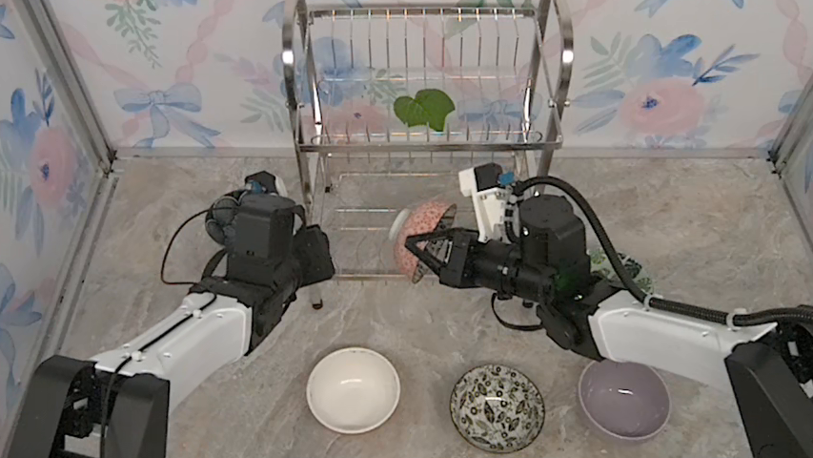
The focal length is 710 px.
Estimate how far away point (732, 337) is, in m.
0.560
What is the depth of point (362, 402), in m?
0.920
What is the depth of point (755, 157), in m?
1.249
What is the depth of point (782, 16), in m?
1.068
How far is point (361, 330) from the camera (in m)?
1.017
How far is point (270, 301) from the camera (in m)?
0.710
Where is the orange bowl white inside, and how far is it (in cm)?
(354, 389), 93.1 cm
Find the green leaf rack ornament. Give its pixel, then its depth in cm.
(429, 105), 90.3 cm
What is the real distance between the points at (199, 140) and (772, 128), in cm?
100.3
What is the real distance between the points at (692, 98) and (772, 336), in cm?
73.4
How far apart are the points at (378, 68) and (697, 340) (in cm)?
72.7
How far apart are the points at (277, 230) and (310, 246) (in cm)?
11.4
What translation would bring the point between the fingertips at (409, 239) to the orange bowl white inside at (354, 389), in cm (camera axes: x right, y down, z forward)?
-7.2, 19.7, 4.5
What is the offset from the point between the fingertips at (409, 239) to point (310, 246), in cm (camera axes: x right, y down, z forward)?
-11.9, 0.7, -3.3
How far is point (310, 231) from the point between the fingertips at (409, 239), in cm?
12.5
